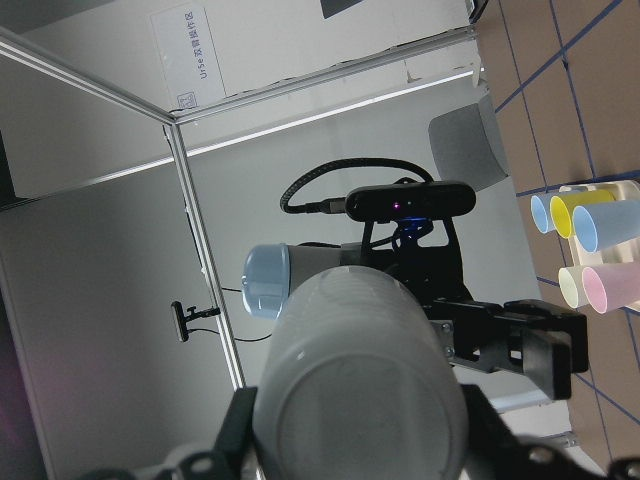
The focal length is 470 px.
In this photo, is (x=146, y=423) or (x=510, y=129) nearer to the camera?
(x=510, y=129)

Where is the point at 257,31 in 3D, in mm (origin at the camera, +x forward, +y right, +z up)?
(2624, -364, 1177)

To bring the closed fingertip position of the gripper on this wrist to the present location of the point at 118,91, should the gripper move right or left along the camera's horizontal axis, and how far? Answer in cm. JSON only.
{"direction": "left", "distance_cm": 48.5}

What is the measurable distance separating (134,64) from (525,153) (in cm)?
240.1

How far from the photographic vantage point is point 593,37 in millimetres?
718

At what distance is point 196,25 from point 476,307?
9.340 ft

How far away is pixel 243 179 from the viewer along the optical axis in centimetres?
271.8

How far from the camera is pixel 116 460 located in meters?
2.924

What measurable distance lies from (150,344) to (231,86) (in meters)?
1.619

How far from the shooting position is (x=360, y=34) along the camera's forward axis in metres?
2.555

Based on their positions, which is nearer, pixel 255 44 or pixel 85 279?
pixel 255 44

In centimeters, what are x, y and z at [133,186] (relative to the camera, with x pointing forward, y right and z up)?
(280.1, -113.5, 32.3)

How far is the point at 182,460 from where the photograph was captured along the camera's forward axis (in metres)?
0.108

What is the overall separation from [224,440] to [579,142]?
91.4 centimetres

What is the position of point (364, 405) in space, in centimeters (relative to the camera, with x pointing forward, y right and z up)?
(13.7, 1.3, -4.9)

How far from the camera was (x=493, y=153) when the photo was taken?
2038 millimetres

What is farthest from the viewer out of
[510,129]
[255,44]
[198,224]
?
[255,44]

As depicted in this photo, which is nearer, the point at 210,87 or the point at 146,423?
the point at 210,87

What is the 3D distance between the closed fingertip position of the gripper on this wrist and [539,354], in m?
0.083

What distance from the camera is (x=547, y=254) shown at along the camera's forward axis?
3.829 ft

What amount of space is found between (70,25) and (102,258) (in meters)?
1.409

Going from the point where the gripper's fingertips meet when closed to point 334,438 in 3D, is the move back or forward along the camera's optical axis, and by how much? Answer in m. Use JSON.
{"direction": "back", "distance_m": 0.022}

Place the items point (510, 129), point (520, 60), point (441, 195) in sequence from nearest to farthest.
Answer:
point (441, 195) → point (520, 60) → point (510, 129)

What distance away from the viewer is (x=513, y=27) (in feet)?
3.331

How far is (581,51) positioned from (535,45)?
18.3 centimetres

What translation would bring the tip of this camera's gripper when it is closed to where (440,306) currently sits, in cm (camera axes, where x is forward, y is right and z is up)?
(10.3, 5.5, 2.0)

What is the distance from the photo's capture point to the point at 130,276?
111.62 inches
